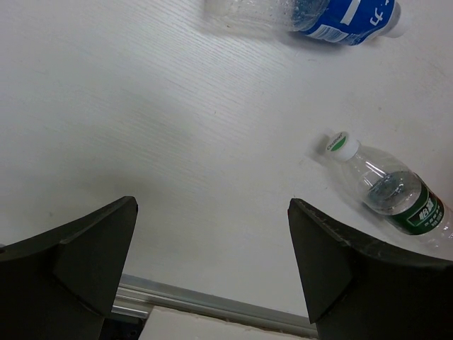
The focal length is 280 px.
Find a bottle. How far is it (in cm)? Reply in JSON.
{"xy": [376, 177], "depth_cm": 31.9}
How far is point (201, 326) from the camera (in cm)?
35.6
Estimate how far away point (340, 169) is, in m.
0.352
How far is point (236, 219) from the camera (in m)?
0.334
